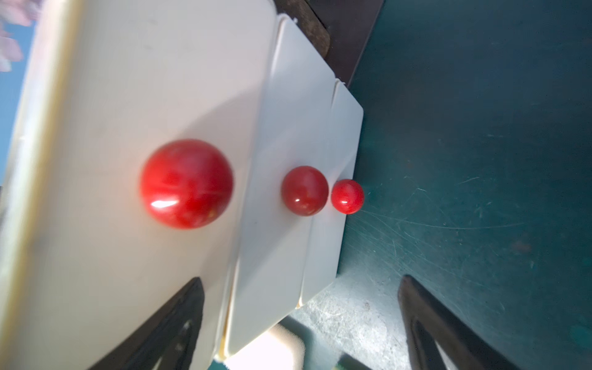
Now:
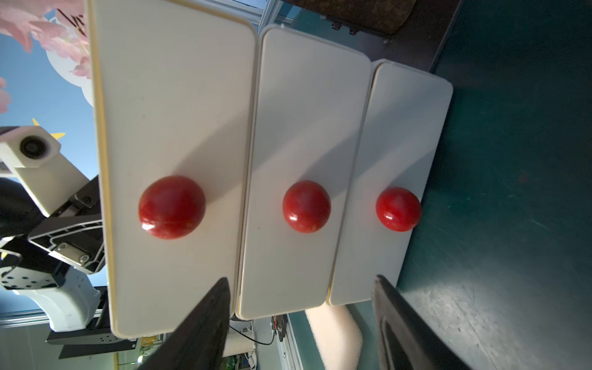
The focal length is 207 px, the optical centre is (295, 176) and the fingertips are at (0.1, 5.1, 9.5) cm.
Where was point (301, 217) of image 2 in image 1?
[306, 198]
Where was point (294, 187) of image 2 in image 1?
[294, 171]
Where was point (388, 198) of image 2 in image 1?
[341, 187]
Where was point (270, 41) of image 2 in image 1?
[286, 32]
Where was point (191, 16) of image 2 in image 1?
out of view
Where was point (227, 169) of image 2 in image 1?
[239, 144]
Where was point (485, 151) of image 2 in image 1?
[387, 152]
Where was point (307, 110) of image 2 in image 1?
[300, 102]
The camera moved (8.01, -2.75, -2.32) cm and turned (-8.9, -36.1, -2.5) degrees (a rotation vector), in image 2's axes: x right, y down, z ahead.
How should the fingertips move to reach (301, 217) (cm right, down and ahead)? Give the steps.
Same point in image 1: (306, 198)
Lens distortion: small
Without the rotation = (306, 198) rotated by (8.9, 36.1, 2.5) degrees = (463, 170)
Shift in x = 463 - 301 = 162 px
Pixels from centre = 463 - 295 = 168 px
Depth = (focal length * move right - pixels from centre * move ahead) / shift = (207 * 8.01 - 168 * (-2.32)) / 162 = (1658.07 - (-389.76)) / 162 = 2047.83 / 162 = 12.6 cm
Right of the camera = (x - centre x) * depth / focal length = (301 - 295) * 12.6 / 207 = 0.4 cm
Down from the camera = (y - centre y) * depth / focal length = (217 - 176) * 12.6 / 207 = 2.5 cm
From the fingertips = (right, down, depth) - fingertips = (0.4, 2.5, 12.6) - (0.1, 5.1, 9.5) = (0.3, -2.6, 3.1) cm
If I closed now, would that point be between the fingertips? no
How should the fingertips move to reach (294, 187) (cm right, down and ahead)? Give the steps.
Same point in image 1: (294, 171)
Lens distortion: small
Without the rotation = (294, 171) rotated by (8.9, 36.1, 2.5) degrees = (447, 136)
Shift in x = 447 - 294 = 153 px
Pixels from centre = 447 - 295 = 152 px
Depth = (focal length * move right - pixels from centre * move ahead) / shift = (207 * 8.01 - 152 * (-2.32)) / 153 = (1658.07 - (-352.64)) / 153 = 2010.71 / 153 = 13.1 cm
Right of the camera = (x - centre x) * depth / focal length = (294 - 295) * 13.1 / 207 = -0.1 cm
Down from the camera = (y - centre y) * depth / focal length = (187 - 176) * 13.1 / 207 = 0.7 cm
From the fingertips = (right, down, depth) - fingertips = (-0.1, 0.7, 13.1) - (0.1, 5.1, 9.5) = (-0.2, -4.4, 3.6) cm
If I closed now, would that point be between the fingertips? no
